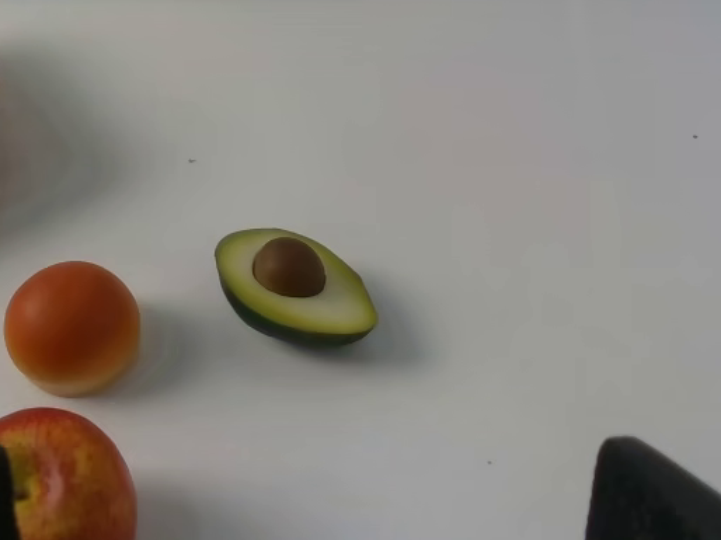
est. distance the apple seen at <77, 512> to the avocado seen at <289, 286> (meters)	0.154
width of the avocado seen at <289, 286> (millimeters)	54
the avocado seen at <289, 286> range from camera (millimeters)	424
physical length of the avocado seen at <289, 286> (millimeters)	86
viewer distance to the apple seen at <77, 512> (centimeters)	31.8
